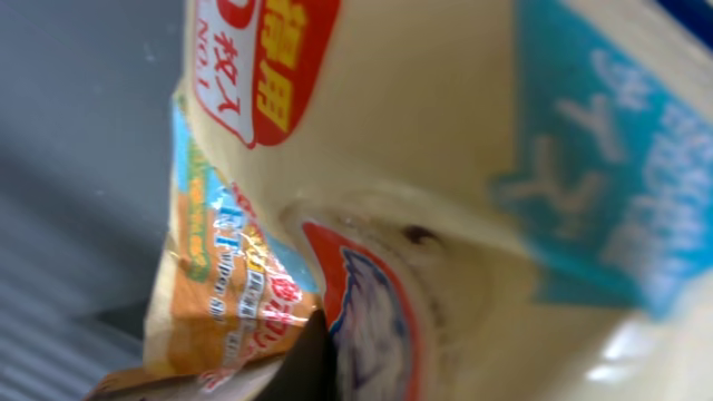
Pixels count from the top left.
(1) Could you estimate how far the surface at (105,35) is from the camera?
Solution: 10.8 centimetres
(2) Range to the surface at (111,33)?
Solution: 10.7 centimetres
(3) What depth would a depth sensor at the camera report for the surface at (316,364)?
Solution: 6.9 centimetres
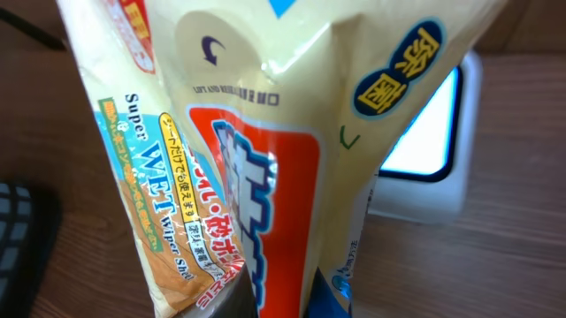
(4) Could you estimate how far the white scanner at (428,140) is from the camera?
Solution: 19.6 centimetres
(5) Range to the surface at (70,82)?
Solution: 51.7 centimetres
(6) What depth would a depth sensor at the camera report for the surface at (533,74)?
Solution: 24.4 centimetres
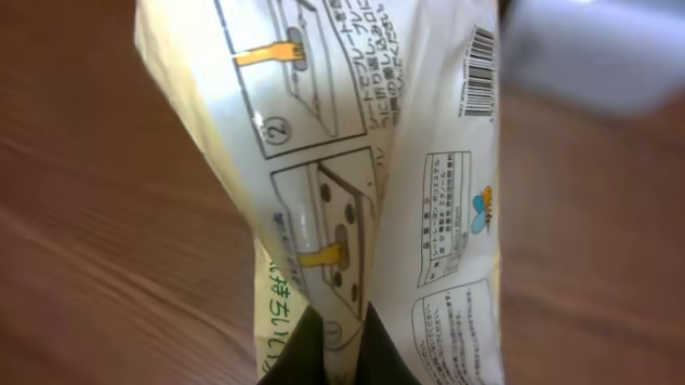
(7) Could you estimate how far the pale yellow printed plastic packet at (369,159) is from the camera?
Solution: 8.4 centimetres
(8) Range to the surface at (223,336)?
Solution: 22.9 centimetres
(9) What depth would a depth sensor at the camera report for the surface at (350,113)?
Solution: 8.4 centimetres
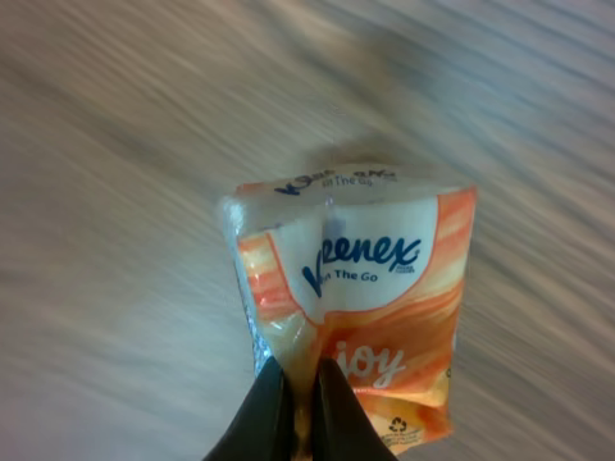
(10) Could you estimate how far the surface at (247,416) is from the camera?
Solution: 6.6 centimetres
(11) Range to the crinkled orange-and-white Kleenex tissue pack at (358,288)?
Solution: 9.8 centimetres
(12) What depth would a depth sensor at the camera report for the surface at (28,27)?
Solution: 15.6 centimetres
